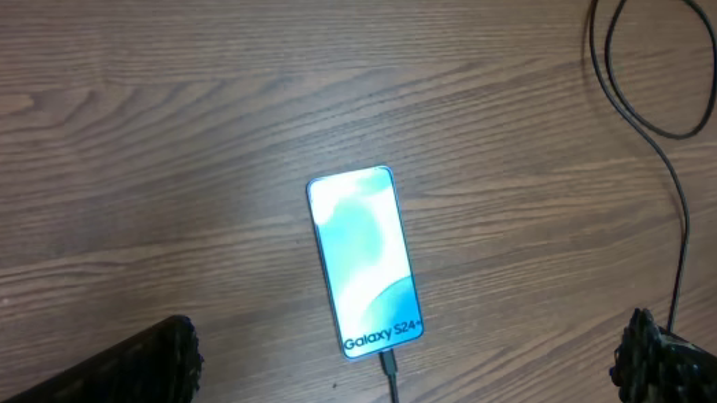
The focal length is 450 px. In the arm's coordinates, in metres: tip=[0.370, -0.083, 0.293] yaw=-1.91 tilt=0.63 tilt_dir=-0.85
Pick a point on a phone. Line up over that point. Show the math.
Phone: pixel (353, 196)
Going straight down, the gripper lands at: (296, 252)
Offset right in the image ~ 0.046 m
Offset up in the image ~ 0.048 m
Image right, in the arm's axes = (cos(yaw), sin(yaw)) = (cos(-1.91), sin(-1.91)) = (-0.333, -0.943)
Image up, in the arm's axes = (-sin(yaw), cos(yaw)) = (0.943, -0.333)
Move = offset right * image right + offset up * image up = 0.046 * (-0.333, -0.943) + 0.048 * (0.943, -0.333) = (0.030, -0.059) m
New position = tip + move = (0.370, -0.083) + (0.030, -0.059) = (0.400, -0.142) m
Length of the move = sqrt(0.030**2 + (-0.059)**2) = 0.066 m
Lined up to begin with (within 0.02 m)? 0.066 >= 0.02, so no
